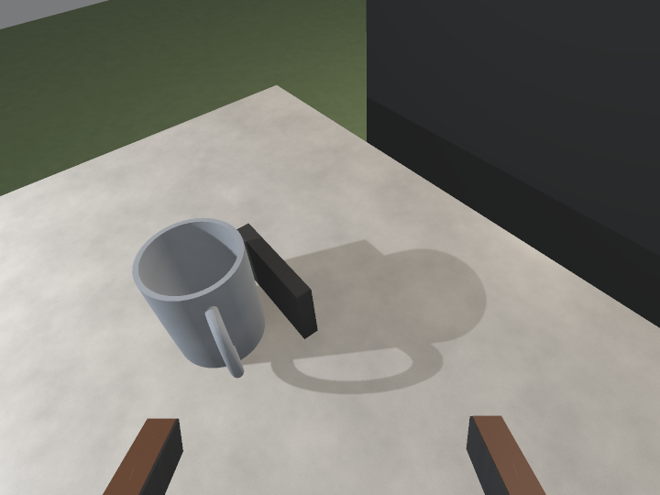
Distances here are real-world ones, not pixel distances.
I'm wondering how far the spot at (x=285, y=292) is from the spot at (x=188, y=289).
roughly 3.9in

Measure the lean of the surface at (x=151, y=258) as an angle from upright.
roughly 0 degrees

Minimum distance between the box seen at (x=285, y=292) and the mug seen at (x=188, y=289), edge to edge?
roughly 0.4in

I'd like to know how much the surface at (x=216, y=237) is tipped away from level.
roughly 90 degrees

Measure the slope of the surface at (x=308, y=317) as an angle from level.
roughly 90 degrees

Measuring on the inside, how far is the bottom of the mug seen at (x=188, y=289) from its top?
roughly 3.9in

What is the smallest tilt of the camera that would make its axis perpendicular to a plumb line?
roughly 47 degrees

